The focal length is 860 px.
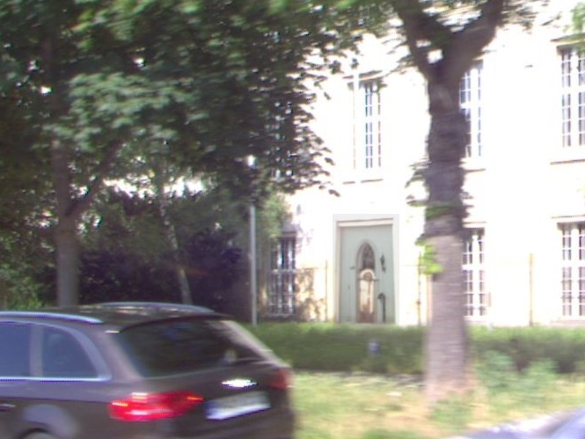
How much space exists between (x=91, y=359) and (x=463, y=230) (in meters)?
4.09

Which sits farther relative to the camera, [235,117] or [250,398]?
[235,117]

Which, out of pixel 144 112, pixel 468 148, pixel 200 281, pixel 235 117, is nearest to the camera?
pixel 468 148

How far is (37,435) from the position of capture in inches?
249

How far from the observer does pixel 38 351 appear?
21.1ft

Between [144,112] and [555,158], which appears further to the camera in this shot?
[555,158]

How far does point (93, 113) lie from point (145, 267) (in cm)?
2128

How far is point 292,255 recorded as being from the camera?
35.2 m

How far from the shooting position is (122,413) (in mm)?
6065

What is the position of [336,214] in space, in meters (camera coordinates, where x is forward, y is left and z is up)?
(33.08, -1.70, 0.20)

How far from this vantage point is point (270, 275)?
35.8m

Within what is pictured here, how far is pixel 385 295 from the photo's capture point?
31.2 metres

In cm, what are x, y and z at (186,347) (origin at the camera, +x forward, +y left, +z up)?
(741, 83, -102)

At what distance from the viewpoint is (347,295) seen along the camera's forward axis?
32655 mm

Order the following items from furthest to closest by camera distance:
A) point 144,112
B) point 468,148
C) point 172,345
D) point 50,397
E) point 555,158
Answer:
point 555,158 > point 144,112 > point 468,148 > point 172,345 > point 50,397

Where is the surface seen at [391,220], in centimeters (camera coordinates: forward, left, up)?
(3121, -352, 0)

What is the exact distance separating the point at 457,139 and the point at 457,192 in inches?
20.8

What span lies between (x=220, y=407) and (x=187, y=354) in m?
1.06

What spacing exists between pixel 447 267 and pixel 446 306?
0.39 meters

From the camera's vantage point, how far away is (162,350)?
711cm

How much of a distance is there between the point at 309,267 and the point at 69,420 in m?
27.7

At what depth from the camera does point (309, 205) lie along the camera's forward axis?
3388 cm

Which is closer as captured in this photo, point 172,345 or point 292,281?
point 172,345
